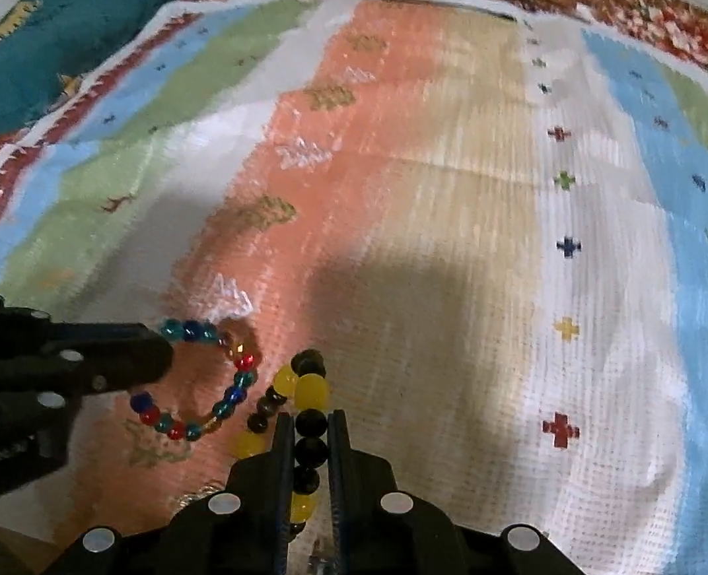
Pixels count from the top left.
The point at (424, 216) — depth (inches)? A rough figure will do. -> Somewhere near 10 in.
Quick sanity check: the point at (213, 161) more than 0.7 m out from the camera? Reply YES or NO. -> NO.
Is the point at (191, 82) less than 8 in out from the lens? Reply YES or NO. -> NO.
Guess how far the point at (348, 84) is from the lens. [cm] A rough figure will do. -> Approximately 34 cm.
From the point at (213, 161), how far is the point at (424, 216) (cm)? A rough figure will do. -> My estimate is 17 cm.
